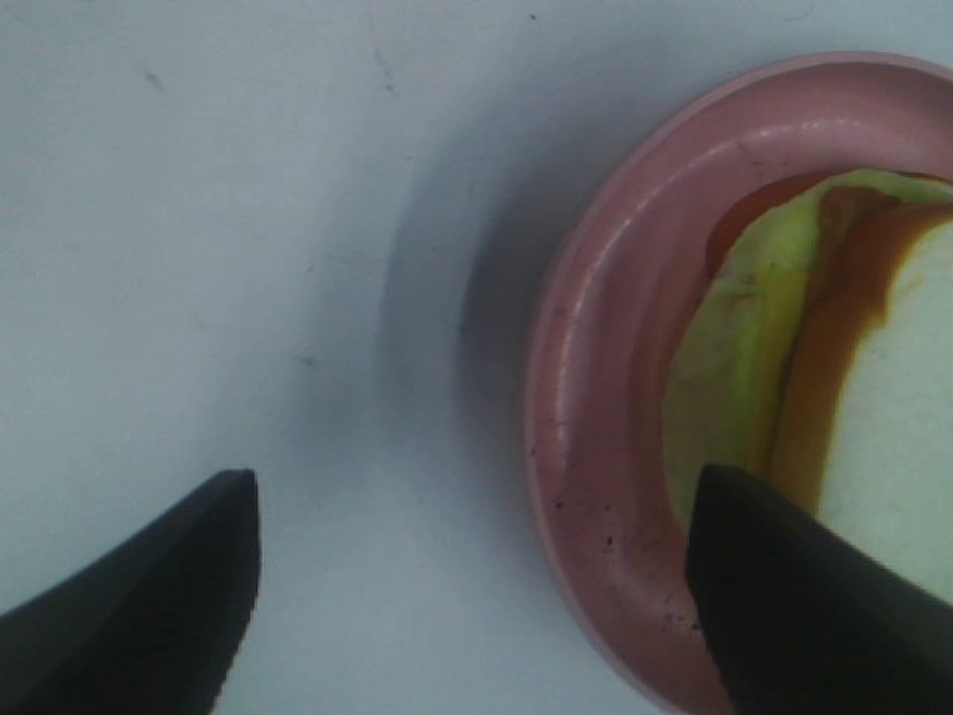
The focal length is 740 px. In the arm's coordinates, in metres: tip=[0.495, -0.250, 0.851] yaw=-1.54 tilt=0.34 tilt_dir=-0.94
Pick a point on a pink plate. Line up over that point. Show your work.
Pink plate: at (836, 110)
Going straight down, the gripper lands at: (373, 380)
Gap right in the image ~ 0.137 m
Gap up in the image ~ 0.078 m
Image right, in the arm's axes = (cos(yaw), sin(yaw)) = (cos(-1.54), sin(-1.54)) = (0.031, -1.000)
Image up, in the arm's axes = (-sin(yaw), cos(yaw)) = (1.000, 0.031)
Move = gap right * image right + gap up * image up = 0.137 * (0.031, -1.000) + 0.078 * (1.000, 0.031) = (0.082, -0.135) m
Target = tip + move = (0.495, -0.250) + (0.082, -0.135) = (0.577, -0.385) m
Length of the move = sqrt(0.082**2 + (-0.135)**2) = 0.158 m
Already lined up (within 0.02 m)? 0.158 >= 0.02, so no
